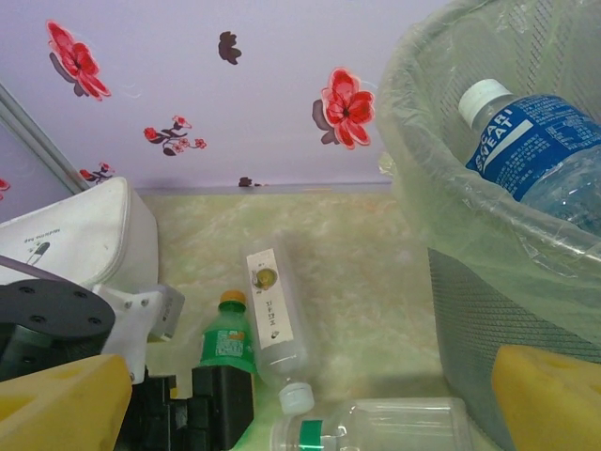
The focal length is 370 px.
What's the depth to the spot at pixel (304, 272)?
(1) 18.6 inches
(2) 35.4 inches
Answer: 1
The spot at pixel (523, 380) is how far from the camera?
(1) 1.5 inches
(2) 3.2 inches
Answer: 2
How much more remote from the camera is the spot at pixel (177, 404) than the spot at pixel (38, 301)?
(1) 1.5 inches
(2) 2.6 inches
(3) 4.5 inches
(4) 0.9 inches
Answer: 2
